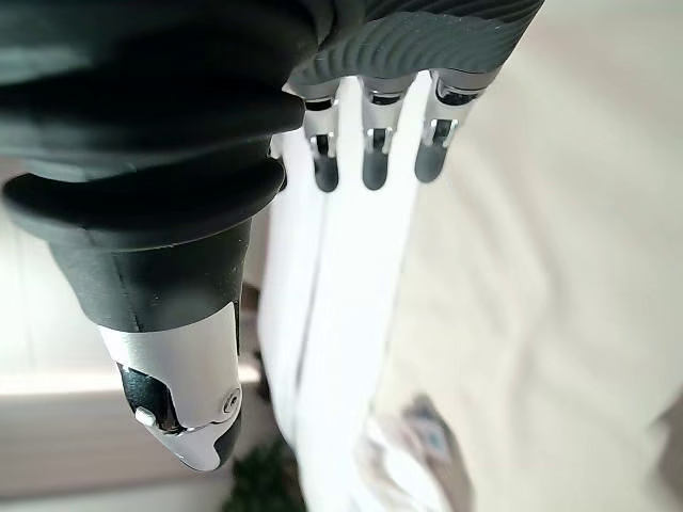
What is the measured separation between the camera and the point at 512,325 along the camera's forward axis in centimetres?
37.6

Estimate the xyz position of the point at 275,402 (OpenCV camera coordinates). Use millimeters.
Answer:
(-173, 440, 1132)

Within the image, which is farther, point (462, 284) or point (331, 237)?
point (331, 237)

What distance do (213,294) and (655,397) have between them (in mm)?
375

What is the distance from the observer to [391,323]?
1.875 feet

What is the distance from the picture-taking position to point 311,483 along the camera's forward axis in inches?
35.27

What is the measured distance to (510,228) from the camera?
0.383 meters

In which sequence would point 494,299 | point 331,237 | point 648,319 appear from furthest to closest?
point 331,237 → point 494,299 → point 648,319

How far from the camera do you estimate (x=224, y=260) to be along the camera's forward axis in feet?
0.212

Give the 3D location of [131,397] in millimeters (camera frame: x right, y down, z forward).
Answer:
(-44, 29, 77)

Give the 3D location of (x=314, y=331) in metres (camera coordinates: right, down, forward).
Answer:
(-0.035, 0.158, 0.888)

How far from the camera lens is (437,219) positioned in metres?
0.484

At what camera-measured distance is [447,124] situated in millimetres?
144

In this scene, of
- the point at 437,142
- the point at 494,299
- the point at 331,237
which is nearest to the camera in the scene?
the point at 437,142

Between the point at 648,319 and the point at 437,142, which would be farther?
the point at 648,319

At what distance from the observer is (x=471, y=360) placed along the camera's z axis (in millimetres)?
420

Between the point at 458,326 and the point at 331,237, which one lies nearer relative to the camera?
the point at 458,326

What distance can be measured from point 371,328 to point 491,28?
0.577 m

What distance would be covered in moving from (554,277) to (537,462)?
0.628 ft

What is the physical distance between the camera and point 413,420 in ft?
1.654

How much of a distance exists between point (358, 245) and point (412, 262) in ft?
0.586

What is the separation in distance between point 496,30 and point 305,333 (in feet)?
2.919

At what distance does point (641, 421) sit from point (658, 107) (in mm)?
263
